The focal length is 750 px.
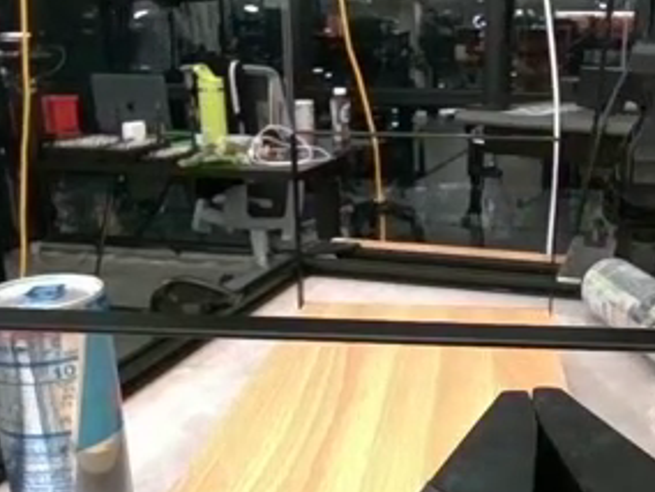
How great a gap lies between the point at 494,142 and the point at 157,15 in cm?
295.0

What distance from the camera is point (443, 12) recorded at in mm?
3484

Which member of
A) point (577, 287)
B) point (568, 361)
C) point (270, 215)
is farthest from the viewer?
point (270, 215)

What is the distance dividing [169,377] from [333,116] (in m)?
2.143

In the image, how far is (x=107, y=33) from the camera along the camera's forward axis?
3.804 m

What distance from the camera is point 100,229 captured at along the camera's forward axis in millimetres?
3797

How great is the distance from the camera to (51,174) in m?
2.671

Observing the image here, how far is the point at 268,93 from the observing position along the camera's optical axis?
2.760 meters

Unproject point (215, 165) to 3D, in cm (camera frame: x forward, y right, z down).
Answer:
(224.0, -30.8, -22.8)

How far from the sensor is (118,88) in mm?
2797

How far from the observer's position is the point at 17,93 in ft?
8.150

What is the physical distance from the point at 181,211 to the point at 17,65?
136.4 centimetres

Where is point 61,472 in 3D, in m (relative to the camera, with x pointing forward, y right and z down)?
(0.301, -0.100, 0.087)

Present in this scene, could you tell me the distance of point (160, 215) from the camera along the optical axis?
3.764 metres

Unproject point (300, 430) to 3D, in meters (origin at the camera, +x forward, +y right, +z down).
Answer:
(0.403, -0.013, 0.099)

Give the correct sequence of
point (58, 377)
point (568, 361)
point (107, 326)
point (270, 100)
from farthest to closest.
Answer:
point (270, 100) → point (568, 361) → point (58, 377) → point (107, 326)

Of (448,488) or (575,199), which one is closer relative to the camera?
(448,488)

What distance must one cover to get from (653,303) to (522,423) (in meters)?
0.529

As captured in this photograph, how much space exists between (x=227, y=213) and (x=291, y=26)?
0.922 m

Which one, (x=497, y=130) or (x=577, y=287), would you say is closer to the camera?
(x=577, y=287)

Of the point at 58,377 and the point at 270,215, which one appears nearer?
the point at 58,377

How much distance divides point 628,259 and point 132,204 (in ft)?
10.886

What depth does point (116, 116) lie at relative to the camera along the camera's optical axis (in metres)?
2.819
